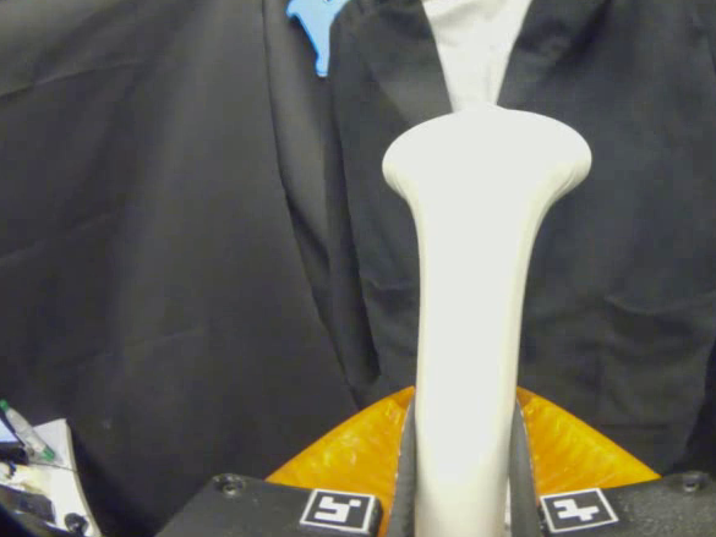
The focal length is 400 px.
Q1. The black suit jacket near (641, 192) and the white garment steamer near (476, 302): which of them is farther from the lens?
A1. the black suit jacket

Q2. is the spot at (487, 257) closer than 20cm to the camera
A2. yes

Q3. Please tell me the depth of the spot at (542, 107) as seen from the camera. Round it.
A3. 25cm

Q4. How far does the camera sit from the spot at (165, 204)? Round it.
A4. 84cm

